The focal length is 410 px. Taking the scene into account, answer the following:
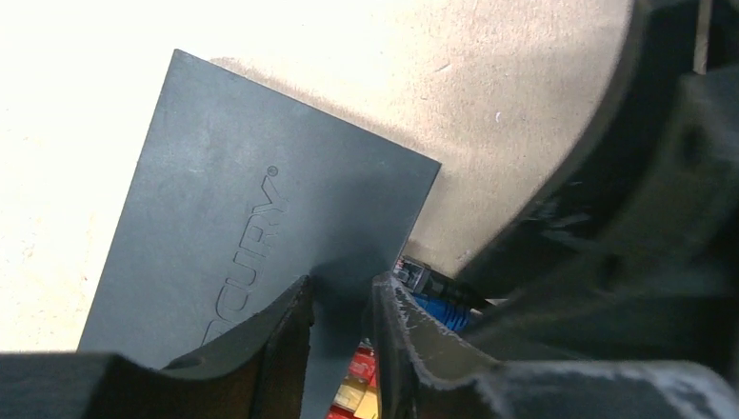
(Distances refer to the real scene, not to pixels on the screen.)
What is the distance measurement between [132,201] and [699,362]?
0.574 ft

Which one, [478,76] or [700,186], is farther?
[478,76]

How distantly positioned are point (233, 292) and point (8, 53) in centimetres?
13.2

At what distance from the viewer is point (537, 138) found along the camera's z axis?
164mm

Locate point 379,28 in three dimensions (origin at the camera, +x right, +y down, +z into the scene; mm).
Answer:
(4, -70, 158)

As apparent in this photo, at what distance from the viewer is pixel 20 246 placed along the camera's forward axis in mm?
174

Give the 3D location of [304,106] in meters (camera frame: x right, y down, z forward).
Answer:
(-0.022, -0.035, 0.137)

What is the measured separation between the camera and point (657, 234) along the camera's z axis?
0.259 feet

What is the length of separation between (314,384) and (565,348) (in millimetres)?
92

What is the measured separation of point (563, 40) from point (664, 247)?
11.0cm

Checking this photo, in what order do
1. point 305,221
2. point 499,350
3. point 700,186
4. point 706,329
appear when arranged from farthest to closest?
point 305,221, point 499,350, point 706,329, point 700,186

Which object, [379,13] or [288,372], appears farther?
[379,13]

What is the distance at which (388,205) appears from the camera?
0.468ft

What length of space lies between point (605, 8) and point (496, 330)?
12.9 cm

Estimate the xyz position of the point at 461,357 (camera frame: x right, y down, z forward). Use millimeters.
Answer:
(17, 27, 75)

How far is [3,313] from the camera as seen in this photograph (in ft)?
0.590

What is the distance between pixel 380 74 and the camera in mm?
160

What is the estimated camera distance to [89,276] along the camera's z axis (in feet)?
0.578

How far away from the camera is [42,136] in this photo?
16.6cm

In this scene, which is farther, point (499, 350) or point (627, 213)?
point (499, 350)

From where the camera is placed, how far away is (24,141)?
0.546 ft

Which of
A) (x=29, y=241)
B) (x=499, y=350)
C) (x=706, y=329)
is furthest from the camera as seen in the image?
(x=29, y=241)

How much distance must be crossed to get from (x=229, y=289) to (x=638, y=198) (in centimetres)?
12.9
